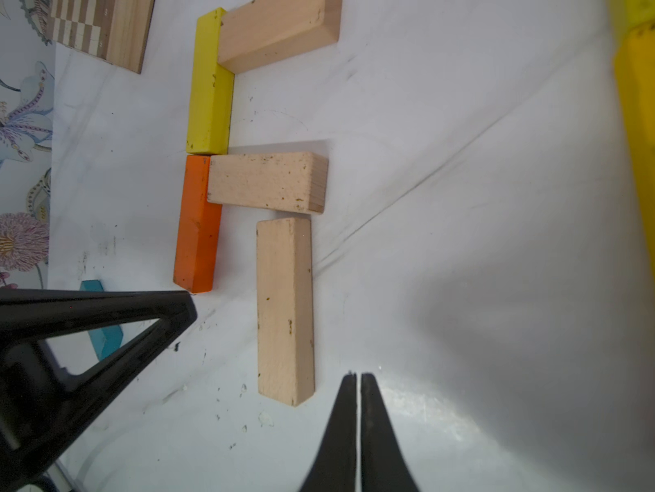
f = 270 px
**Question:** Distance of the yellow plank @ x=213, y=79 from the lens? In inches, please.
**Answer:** 7.1 in

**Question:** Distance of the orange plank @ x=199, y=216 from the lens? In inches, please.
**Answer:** 7.3 in

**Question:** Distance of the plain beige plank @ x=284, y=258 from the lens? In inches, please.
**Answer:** 5.6 in

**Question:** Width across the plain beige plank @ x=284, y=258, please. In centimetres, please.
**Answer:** 3.0 cm

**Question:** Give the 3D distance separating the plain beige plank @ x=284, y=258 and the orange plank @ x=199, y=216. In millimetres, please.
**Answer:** 84 mm

